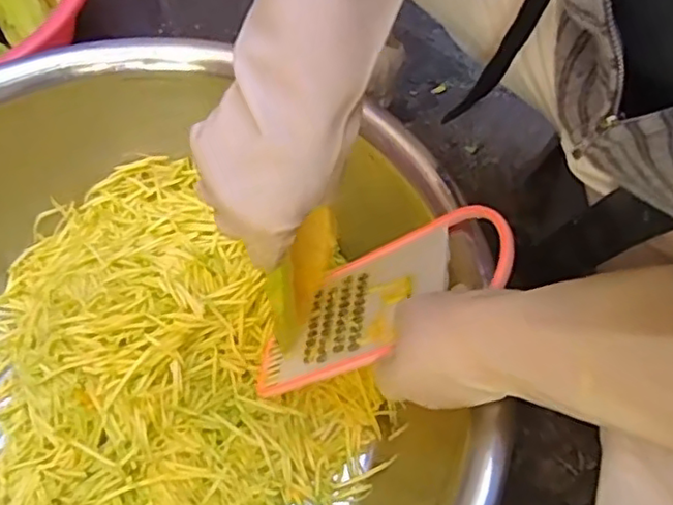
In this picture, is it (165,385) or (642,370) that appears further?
(165,385)

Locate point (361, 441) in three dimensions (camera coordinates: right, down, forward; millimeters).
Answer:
(22, 168, 584)

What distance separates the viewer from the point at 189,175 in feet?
2.162

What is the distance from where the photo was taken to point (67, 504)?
1.791 ft

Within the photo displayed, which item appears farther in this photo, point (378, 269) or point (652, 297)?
point (378, 269)

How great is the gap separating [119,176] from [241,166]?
0.350 metres

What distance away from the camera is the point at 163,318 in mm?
571

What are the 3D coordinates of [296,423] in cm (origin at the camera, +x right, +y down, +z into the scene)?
(-3.6, 15.1, 57.9)

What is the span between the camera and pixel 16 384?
61.5cm

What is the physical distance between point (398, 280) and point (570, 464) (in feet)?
0.789

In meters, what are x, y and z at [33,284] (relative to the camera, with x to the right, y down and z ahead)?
(-0.293, 0.030, 0.635)

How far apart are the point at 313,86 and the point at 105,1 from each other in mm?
654

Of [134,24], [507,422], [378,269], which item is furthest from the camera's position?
[134,24]

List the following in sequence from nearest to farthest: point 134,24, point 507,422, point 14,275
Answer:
point 507,422, point 14,275, point 134,24

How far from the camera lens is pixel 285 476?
1.812 feet

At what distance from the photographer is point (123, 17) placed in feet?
2.813

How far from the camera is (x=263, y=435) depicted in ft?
1.839

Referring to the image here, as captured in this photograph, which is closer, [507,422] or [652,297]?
[652,297]

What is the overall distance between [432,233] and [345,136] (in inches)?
6.60

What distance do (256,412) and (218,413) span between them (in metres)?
0.033

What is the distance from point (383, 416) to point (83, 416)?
25.9 centimetres

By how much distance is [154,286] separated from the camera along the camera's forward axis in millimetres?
590

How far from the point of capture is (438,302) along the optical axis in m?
0.398
